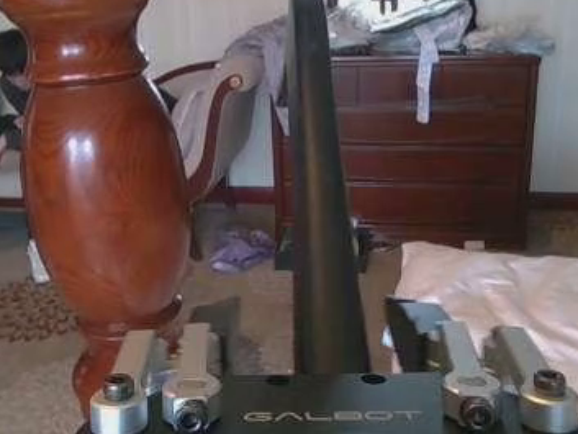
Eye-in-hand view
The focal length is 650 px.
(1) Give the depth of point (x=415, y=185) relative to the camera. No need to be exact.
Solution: Roughly 3.0 m.
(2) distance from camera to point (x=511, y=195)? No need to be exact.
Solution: Roughly 3.0 m.
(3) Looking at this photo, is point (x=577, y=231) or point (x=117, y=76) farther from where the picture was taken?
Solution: Point (x=577, y=231).
